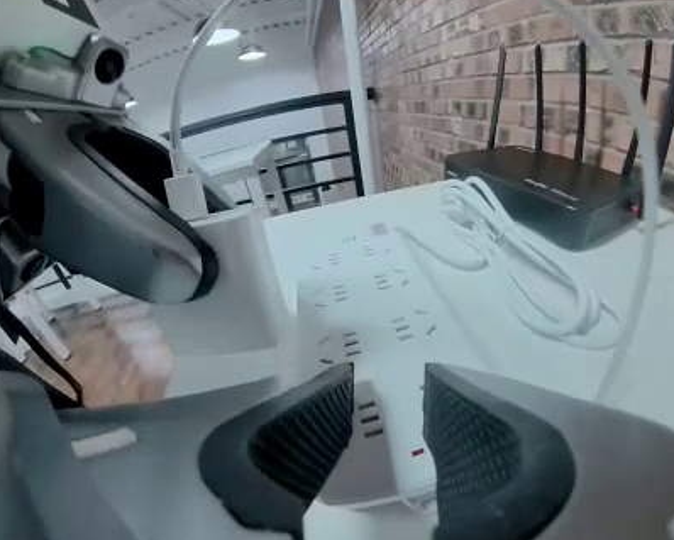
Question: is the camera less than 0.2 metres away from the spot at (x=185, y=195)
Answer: Yes.

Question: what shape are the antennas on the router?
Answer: long, thin and straight

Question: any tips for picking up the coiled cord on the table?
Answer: Grip the whole bundle across its middle so loops don't slip out, and lift slowly in case it's still attached.

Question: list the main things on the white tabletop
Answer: power strip, coiled white cable, black router

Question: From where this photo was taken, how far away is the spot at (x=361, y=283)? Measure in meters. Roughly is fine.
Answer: 0.18

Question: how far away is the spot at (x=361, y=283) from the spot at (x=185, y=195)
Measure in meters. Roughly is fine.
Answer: 0.12

